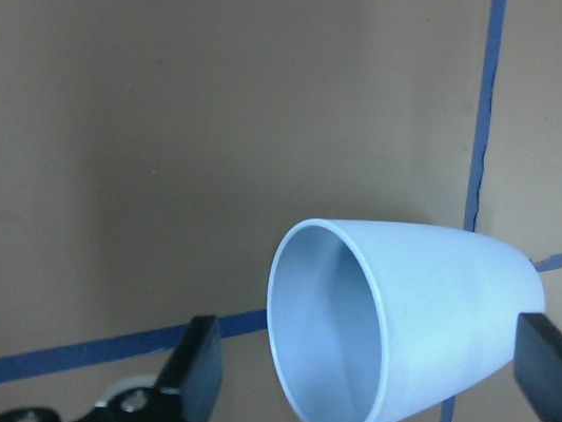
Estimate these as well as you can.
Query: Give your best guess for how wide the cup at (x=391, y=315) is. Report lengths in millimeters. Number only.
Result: 71
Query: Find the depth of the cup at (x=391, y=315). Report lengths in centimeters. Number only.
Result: 15.2
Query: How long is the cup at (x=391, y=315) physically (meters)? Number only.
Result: 0.113
